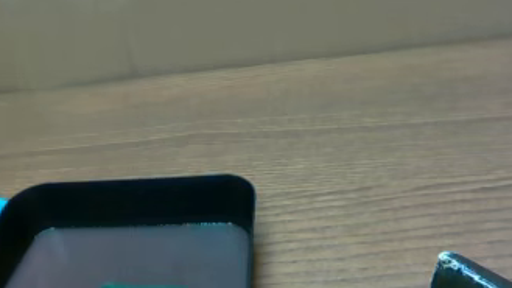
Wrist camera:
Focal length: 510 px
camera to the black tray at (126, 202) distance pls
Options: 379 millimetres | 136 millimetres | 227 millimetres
379 millimetres
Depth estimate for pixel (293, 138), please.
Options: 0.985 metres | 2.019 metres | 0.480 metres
0.480 metres
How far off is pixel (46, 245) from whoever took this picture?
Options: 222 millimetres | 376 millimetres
376 millimetres
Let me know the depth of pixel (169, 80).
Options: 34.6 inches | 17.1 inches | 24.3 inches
24.3 inches
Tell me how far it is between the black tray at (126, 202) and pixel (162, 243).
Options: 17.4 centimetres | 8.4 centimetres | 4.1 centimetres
4.1 centimetres
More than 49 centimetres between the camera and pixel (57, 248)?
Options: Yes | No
No
